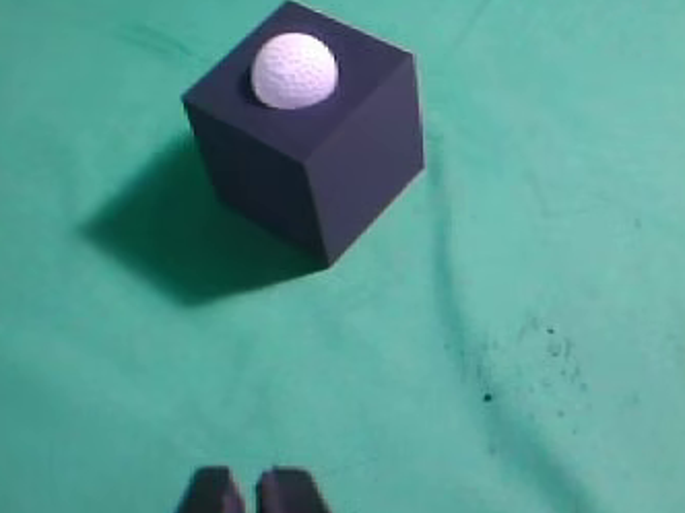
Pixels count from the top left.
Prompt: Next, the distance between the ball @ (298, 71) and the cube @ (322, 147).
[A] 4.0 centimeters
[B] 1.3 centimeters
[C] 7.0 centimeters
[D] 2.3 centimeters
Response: A

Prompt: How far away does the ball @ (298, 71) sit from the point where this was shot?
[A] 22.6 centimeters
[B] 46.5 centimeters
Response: B

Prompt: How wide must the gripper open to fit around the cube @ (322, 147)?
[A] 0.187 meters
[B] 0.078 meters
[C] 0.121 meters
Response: C

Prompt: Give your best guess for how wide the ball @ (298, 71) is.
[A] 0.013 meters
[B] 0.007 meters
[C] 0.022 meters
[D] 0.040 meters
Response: D

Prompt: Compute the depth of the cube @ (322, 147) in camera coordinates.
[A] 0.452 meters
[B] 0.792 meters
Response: A

